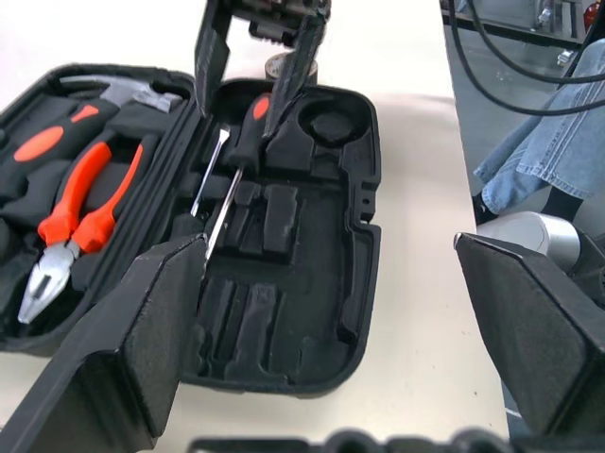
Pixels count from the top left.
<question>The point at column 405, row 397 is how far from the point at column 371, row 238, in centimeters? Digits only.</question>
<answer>9.1</answer>
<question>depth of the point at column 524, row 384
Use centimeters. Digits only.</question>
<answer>7.4</answer>
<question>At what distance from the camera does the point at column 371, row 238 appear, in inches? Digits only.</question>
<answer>8.9</answer>
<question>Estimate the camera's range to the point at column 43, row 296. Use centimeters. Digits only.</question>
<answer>20.5</answer>
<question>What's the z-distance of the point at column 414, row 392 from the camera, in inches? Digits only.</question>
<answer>8.0</answer>
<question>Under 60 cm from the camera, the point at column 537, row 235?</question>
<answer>Yes.</answer>
